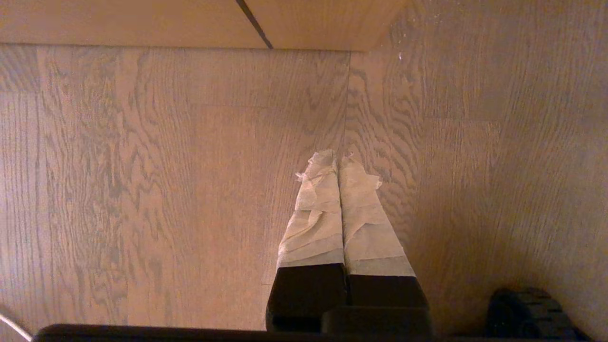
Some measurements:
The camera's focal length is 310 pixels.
Along the viewing direction, how far away is the surface at <560, 201>?
[1] 0.165 meters
[2] 0.984 meters
[3] 0.543 meters
[4] 0.300 meters
3
Which of the surface at <219, 249> and the surface at <300, 15> is at the front, depth-wise?
[1] the surface at <300, 15>
[2] the surface at <219, 249>
1
What's the camera's distance to the surface at <397, 140>?
[1] 0.533 meters
[2] 0.245 meters
1
What distance is the surface at <163, 274> from the camera at?
[1] 0.134 meters
[2] 1.269 meters
[3] 0.283 meters
[4] 0.599 meters
4
